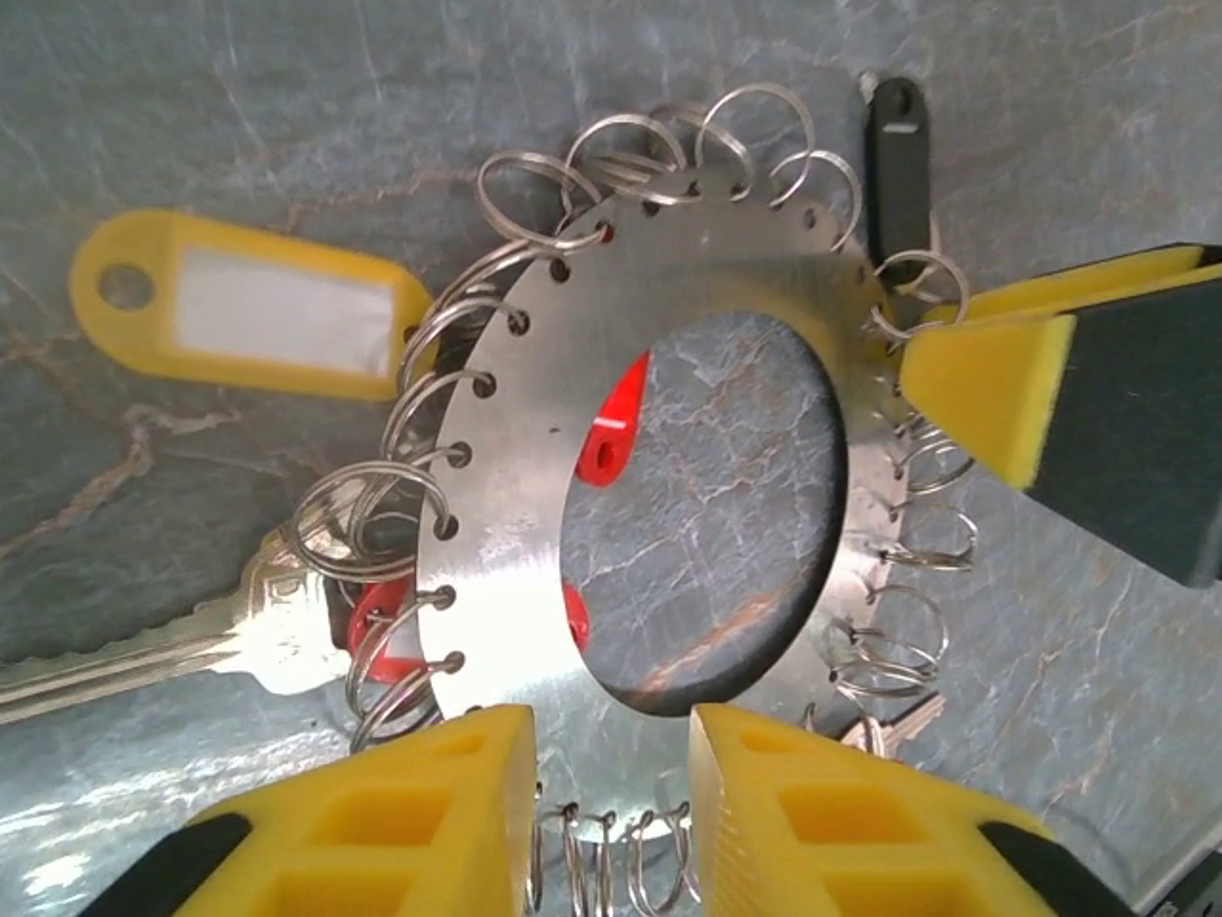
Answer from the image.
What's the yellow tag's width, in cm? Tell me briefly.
Looks like 2.2 centimeters.

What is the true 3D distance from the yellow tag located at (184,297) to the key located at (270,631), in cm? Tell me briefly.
approx 5.0 centimeters

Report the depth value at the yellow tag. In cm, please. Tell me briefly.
Depth: 10.1 centimeters.

